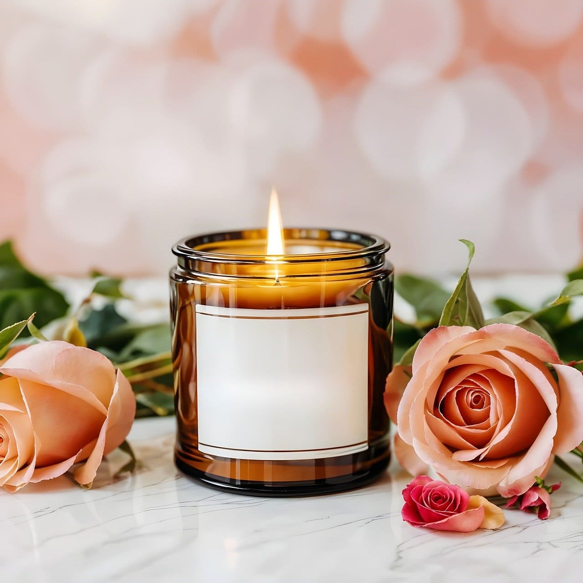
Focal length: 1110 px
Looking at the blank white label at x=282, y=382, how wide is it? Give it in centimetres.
About 5.9 cm, judging by the image.
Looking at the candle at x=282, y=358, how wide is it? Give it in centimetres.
About 7.5 cm, judging by the image.
